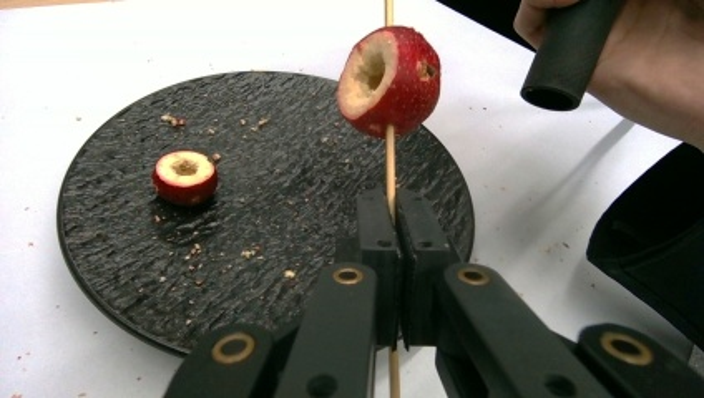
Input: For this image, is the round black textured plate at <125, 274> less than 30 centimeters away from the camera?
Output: Yes.
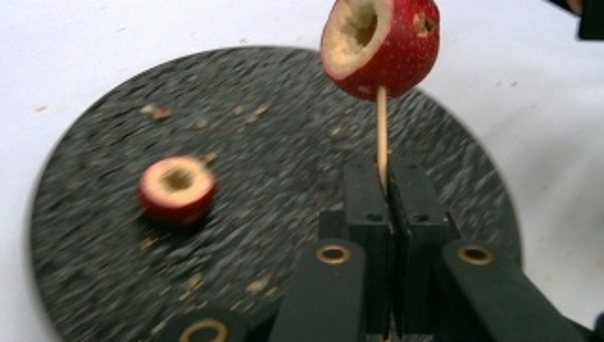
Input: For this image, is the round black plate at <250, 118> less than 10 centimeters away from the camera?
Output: No.
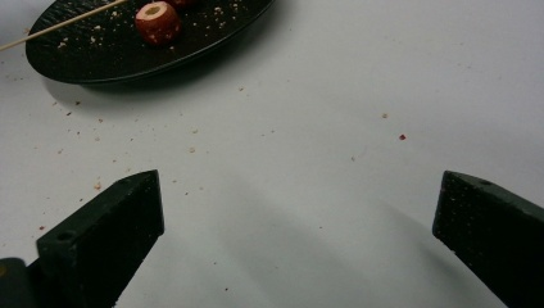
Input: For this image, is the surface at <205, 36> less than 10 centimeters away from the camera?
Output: No.
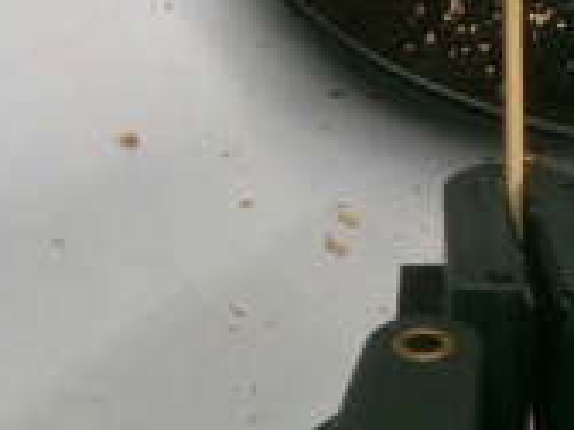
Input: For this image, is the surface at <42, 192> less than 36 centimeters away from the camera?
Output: Yes.
